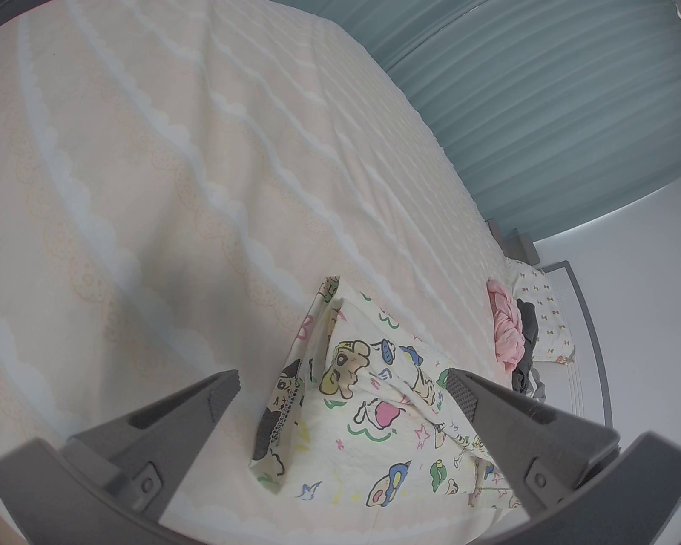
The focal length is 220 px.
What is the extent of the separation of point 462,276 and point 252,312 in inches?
18.44

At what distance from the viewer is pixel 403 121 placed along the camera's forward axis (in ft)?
1.963

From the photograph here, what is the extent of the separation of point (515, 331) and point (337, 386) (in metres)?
0.638

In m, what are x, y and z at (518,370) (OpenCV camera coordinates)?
(0.628, 0.352, 0.614)

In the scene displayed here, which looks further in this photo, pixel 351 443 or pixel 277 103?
pixel 277 103

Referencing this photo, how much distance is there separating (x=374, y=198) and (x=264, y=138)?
15.4 centimetres

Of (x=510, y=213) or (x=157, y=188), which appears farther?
(x=510, y=213)

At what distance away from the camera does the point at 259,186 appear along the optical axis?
0.522 feet

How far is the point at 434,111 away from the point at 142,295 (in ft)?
4.829

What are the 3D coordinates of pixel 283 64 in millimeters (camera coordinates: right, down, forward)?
(-85, -306, 243)

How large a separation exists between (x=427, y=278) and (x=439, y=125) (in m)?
1.247

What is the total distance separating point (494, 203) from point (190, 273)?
1.773 metres

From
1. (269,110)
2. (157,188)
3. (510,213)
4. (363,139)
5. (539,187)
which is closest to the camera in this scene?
(157,188)

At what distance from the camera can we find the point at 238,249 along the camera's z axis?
0.445ft

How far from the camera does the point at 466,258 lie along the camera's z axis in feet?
1.772

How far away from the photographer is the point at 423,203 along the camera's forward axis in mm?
425

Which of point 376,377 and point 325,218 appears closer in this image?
point 376,377

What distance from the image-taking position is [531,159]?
1015 mm

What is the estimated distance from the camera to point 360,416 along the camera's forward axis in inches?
5.19

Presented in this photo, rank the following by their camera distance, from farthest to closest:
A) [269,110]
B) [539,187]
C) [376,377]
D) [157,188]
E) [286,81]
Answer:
[539,187]
[286,81]
[269,110]
[376,377]
[157,188]

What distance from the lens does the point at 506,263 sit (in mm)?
1181

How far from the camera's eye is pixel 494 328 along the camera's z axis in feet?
1.815

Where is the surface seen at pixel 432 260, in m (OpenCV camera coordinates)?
(0.155, -0.019, 0.355)
